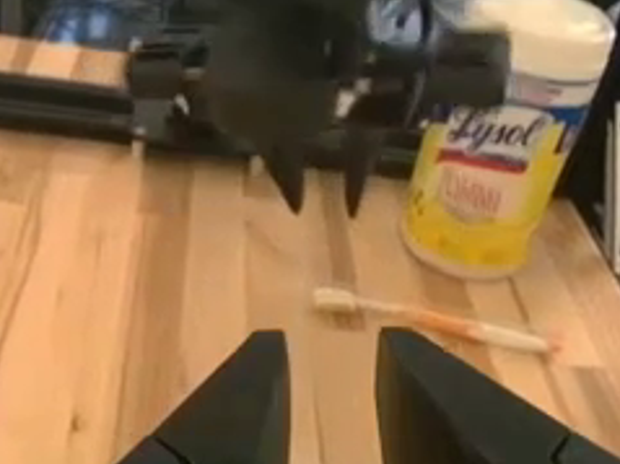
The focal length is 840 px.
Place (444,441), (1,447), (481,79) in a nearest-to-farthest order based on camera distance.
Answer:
(444,441)
(481,79)
(1,447)

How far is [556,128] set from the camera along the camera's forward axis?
60.4 centimetres

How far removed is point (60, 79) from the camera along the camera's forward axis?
0.789 m

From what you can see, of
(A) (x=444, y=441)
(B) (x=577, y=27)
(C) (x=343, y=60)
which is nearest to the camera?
(A) (x=444, y=441)

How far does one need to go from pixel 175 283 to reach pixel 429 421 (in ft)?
1.769

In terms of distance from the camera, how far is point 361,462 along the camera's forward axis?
0.513 metres

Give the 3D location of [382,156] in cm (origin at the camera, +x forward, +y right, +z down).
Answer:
(78.6, 6.6, -7.0)

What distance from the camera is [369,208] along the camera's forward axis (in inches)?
29.27

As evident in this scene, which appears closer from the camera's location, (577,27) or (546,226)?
(577,27)

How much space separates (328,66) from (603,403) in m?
0.382

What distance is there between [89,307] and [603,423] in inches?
14.07

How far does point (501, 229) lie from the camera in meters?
0.655

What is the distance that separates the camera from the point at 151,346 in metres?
0.556

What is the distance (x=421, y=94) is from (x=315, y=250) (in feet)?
1.046

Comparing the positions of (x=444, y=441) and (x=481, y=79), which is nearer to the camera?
(x=444, y=441)

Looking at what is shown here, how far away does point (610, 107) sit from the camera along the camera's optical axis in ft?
2.496

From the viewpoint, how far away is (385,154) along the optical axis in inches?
31.05

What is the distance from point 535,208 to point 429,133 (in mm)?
100

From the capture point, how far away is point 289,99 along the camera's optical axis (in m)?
0.328

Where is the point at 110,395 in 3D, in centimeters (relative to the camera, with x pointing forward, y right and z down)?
(51.4, -12.3, 10.0)

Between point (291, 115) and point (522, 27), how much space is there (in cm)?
30.2

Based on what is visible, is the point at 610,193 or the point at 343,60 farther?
the point at 610,193

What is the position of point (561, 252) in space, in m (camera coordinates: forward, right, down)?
(0.746, 0.218, 0.017)
